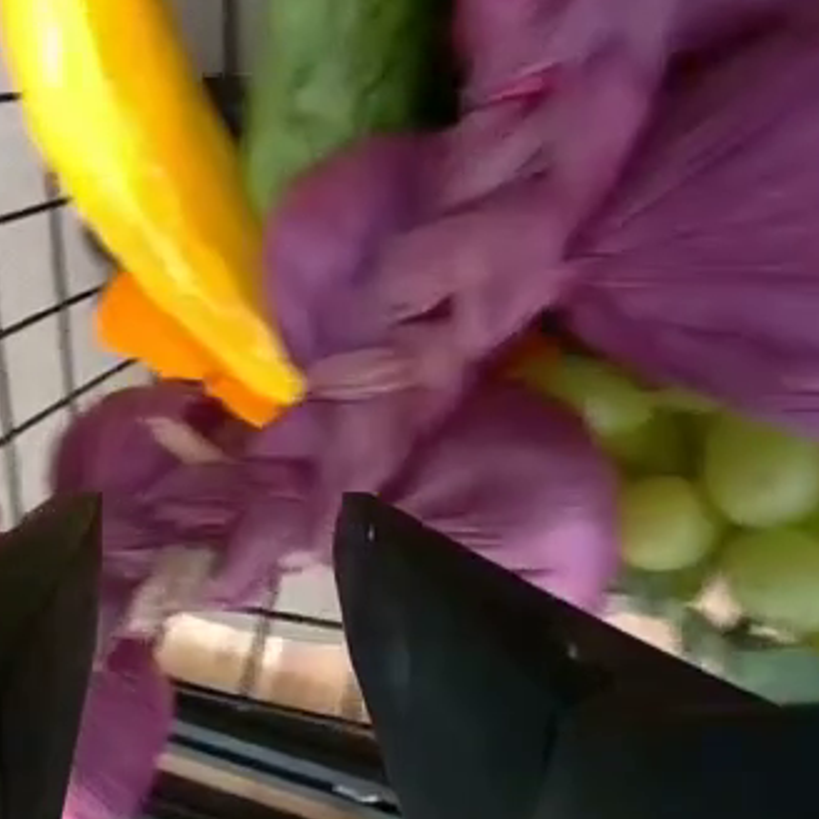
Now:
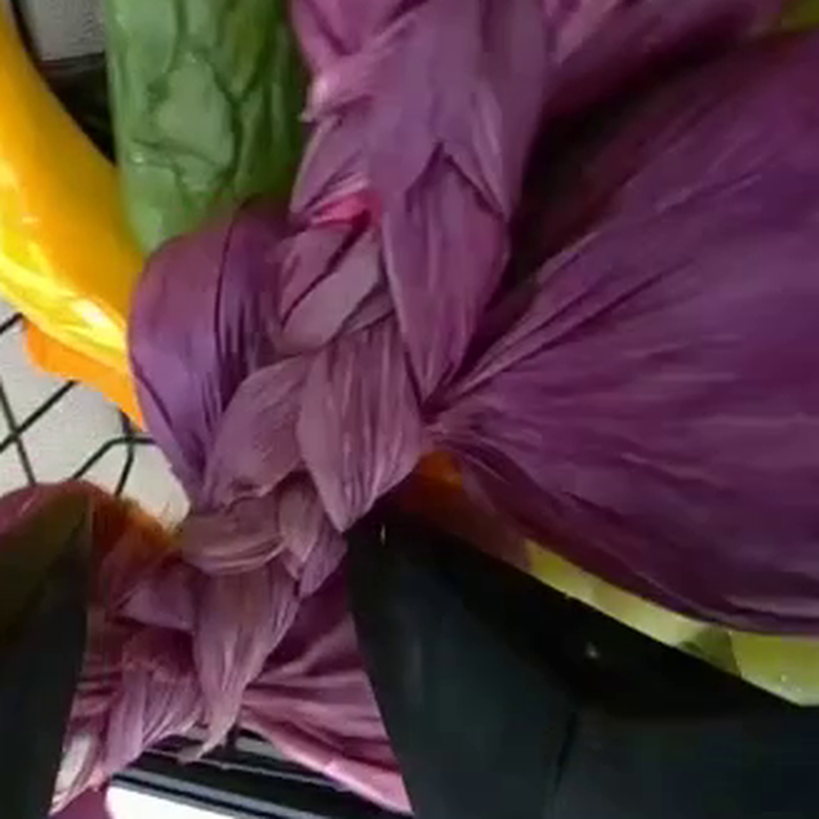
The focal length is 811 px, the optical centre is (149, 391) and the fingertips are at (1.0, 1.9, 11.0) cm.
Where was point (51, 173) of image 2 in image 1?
[199, 149]
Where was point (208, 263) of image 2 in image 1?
[360, 170]
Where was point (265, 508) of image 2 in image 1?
[415, 334]
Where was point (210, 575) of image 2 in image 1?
[344, 401]
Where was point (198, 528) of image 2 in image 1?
[337, 362]
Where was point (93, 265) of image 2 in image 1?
[216, 225]
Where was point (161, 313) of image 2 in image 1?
[309, 210]
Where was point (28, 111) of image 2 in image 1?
[189, 95]
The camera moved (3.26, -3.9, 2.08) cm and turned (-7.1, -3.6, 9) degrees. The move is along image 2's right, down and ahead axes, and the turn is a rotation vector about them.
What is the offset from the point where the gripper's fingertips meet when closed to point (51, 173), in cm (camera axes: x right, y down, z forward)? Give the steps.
In image 1: (199, 149)
Lens distortion: small
With the camera's turn undone = (199, 149) rotated by (7.1, 3.6, -9) degrees = (205, 24)
Parallax in x = 205 - 51 = 154 px
Pixels from centre = 205 - 149 = 56 px
Depth = (focal length * move right - pixels from centre * move ahead) / parallax = (811 * 3.26 - 56 * 2.08) / 154 = (2643.86 - 116.48) / 154 = 2527.38 / 154 = 16.4 cm
Right of the camera = (x - centre x) * depth / focal length = (51 - 149) * 16.4 / 811 = -2.0 cm
Down from the camera = (y - centre y) * depth / focal length = (173 - 391) * 16.4 / 811 = -4.4 cm
From the fingertips = (right, down, depth) - fingertips = (-2.0, -4.4, 16.4) - (1.0, 1.9, 11.0) = (-3.0, -6.3, 5.4) cm
Would the fingertips close on that exact spot? no
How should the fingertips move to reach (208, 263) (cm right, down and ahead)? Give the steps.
In image 1: (360, 170)
Lens distortion: small
With the camera's turn undone = (360, 170) rotated by (7.1, 3.6, -9) degrees = (378, 16)
Parallax in y = 16 - 263 = -247 px
Pixels from centre = 16 - 391 = -375 px
Depth = (focal length * move down - pixels from centre * move ahead) / parallax = (811 * (-3.9) - (-375) * 2.08) / (-247) = (-3162.9 - (-780)) / (-247) = -2382.9 / (-247) = 9.6 cm
Right of the camera = (x - centre x) * depth / focal length = (208 - 149) * 9.6 / 811 = 0.7 cm
Down from the camera = (y - centre y) * depth / focal length = (263 - 391) * 9.6 / 811 = -1.5 cm
From the fingertips = (right, down, depth) - fingertips = (0.7, -1.5, 9.6) - (1.0, 1.9, 11.0) = (-0.3, -3.4, -1.4) cm
Would the fingertips close on that exact spot? no
